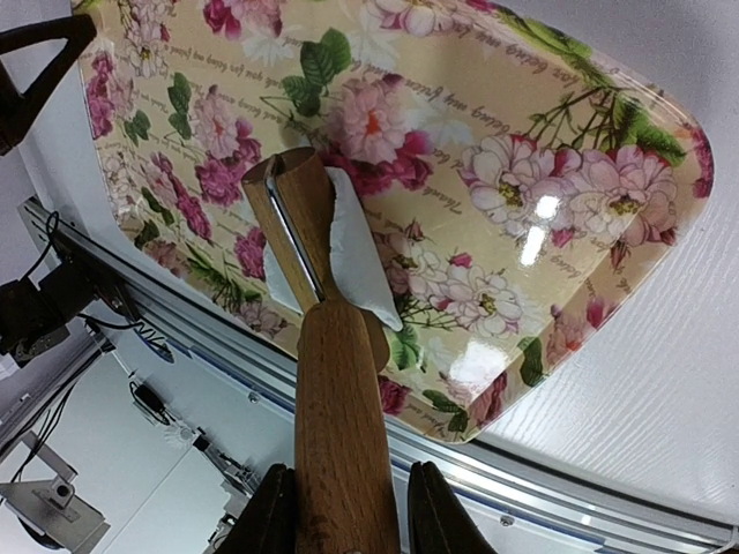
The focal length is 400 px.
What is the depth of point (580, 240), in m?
0.12
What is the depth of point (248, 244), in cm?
20.5
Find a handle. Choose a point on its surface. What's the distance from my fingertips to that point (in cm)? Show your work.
Where the fingertips would meet: pixel (370, 476), depth ≈ 9.4 cm
Handle: pixel (348, 514), depth ≈ 7.4 cm
Forward = object depth - fingertip depth = 7.4 - 9.4 = -2.0 cm
Right of the fingertips ≈ -0.5 cm
Down from the fingertips ≈ -0.1 cm
Straight-line distance = √(forward² + right² + down²) = √((-2.0)² + (-0.5)² + (-0.1)²) = 2.1 cm
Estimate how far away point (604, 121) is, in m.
0.09
